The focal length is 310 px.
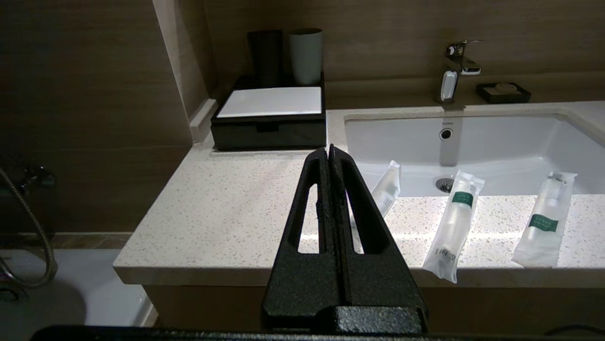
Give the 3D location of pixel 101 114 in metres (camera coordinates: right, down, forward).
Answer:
(-0.396, -0.123, 0.598)

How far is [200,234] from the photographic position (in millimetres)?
419

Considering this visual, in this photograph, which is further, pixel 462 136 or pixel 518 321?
pixel 462 136

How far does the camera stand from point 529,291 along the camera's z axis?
381mm

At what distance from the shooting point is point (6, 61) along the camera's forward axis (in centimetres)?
54.5

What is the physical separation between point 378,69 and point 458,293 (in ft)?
1.786

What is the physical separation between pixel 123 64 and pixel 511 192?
0.800m

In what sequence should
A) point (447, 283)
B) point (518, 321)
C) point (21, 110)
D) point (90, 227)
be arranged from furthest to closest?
point (90, 227), point (21, 110), point (518, 321), point (447, 283)

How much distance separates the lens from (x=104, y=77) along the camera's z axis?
551mm

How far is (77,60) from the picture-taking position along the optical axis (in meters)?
0.534

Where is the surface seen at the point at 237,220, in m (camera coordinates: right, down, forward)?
(-0.094, 0.062, 0.436)

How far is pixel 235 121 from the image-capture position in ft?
1.845

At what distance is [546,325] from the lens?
43.0cm

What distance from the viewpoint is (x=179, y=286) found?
0.413 meters

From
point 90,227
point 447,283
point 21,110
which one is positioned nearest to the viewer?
point 447,283

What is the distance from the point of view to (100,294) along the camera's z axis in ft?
2.068

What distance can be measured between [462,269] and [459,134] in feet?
1.473

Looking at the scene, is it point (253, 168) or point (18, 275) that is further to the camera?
point (18, 275)

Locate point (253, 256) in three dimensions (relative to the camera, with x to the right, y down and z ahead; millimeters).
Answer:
(-62, 100, 384)

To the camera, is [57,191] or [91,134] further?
[57,191]

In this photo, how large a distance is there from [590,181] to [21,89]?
1.099m

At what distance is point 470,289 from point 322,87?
18.61 inches

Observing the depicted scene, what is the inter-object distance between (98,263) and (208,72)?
502 mm
